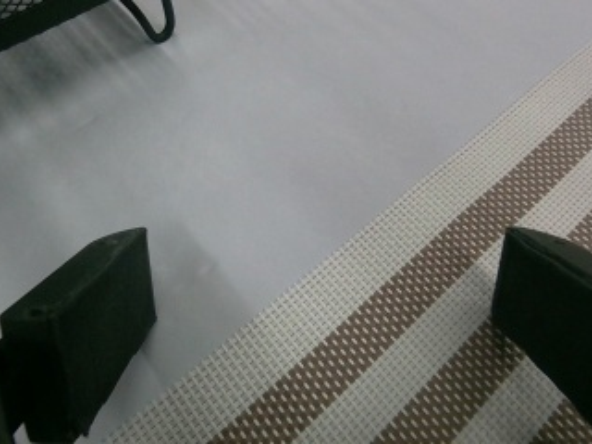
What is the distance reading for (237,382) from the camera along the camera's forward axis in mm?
91

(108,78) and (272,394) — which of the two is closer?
(272,394)

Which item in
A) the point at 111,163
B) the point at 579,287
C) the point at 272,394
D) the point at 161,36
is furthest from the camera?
the point at 161,36

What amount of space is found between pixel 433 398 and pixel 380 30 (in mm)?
120

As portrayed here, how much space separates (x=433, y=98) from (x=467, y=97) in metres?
0.01

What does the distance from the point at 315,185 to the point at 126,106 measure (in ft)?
0.21

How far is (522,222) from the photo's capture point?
111 millimetres

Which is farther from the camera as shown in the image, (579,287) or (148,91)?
(148,91)

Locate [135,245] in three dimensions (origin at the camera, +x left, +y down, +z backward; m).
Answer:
(0.033, 0.005, -0.081)

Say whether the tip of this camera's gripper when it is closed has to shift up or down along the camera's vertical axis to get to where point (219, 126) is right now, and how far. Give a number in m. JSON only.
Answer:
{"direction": "up", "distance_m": 0.038}

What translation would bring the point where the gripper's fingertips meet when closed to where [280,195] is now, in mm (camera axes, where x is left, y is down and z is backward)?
(11, -16, 0)

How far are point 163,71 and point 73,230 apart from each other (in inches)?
2.38

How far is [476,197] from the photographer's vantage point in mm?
114

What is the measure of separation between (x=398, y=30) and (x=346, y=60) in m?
0.03

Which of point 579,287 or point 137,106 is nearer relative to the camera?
point 579,287

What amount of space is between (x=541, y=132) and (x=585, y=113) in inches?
0.72

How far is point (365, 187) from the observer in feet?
0.38

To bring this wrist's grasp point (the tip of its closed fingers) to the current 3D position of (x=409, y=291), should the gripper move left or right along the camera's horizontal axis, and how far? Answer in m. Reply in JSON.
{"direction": "right", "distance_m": 0.022}

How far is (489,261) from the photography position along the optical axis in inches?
4.15

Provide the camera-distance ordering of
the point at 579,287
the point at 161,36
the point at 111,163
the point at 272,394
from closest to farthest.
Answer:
the point at 579,287, the point at 272,394, the point at 111,163, the point at 161,36

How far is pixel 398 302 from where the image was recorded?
0.10 metres

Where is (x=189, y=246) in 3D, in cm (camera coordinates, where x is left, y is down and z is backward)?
(2.8, 0.7, -10.5)

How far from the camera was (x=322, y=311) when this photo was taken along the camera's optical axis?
0.10 metres

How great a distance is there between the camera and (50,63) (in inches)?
5.22

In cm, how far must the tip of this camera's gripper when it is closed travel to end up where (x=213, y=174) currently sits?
3.8

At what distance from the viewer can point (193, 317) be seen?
0.10 metres

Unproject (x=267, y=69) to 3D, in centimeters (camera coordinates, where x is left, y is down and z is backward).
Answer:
(1.0, -5.1, -13.4)
